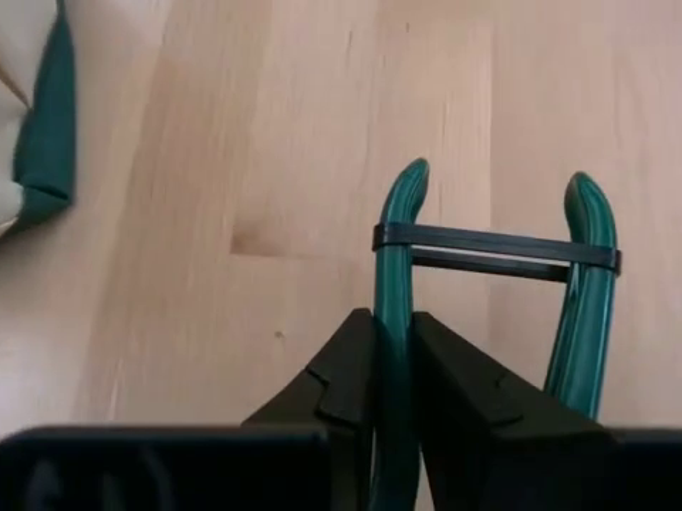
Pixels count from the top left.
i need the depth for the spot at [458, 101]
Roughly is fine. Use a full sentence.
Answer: The camera is separated from the spot at [458, 101] by 18 cm.
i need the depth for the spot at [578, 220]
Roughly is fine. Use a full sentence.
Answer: The camera is separated from the spot at [578, 220] by 12 cm.
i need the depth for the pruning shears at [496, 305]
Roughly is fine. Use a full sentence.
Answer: The camera is separated from the pruning shears at [496, 305] by 16 cm.
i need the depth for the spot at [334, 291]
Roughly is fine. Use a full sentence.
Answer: The camera is separated from the spot at [334, 291] by 16 cm.
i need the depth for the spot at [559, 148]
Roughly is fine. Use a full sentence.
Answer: The camera is separated from the spot at [559, 148] by 17 cm.
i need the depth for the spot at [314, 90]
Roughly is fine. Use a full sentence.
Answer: The camera is separated from the spot at [314, 90] by 19 cm.
